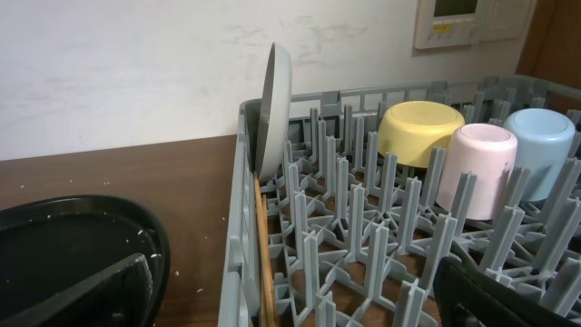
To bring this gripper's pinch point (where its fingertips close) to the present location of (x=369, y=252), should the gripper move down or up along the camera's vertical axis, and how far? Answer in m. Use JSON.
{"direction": "down", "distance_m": 0.037}

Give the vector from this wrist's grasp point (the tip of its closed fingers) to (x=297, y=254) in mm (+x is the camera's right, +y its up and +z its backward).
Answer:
(10, -61, -210)

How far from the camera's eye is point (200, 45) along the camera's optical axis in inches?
21.13

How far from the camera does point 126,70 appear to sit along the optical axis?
1.786 ft

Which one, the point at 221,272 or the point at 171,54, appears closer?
the point at 221,272

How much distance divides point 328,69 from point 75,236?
493mm

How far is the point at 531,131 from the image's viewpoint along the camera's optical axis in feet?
1.023

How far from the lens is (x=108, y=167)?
1.778ft

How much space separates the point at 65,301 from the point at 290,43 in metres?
0.551

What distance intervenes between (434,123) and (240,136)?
236 mm

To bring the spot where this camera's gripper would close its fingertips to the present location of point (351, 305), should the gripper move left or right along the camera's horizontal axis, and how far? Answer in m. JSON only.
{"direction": "right", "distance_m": 0.057}

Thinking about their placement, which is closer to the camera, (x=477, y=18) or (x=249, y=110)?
(x=249, y=110)

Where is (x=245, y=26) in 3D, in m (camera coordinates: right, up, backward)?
(-0.076, 0.244, -0.528)

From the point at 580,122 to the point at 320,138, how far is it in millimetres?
371

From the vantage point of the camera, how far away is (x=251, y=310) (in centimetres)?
21.4

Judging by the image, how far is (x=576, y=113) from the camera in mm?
411

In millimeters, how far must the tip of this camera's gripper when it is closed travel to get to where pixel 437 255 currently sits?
193

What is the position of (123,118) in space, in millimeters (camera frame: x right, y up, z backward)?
(-332, 88, -589)

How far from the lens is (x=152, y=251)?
33.4 centimetres

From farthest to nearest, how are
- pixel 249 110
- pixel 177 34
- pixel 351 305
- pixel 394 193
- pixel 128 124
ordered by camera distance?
pixel 128 124
pixel 177 34
pixel 249 110
pixel 394 193
pixel 351 305

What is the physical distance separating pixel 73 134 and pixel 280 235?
0.520m

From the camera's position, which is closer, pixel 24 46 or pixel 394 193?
pixel 394 193

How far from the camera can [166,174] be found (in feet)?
1.659

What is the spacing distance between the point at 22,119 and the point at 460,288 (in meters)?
0.756

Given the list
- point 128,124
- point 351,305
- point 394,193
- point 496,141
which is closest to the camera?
point 351,305

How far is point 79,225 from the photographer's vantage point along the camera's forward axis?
0.387 metres

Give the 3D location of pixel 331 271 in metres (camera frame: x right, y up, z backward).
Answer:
(0.041, -0.103, -0.277)
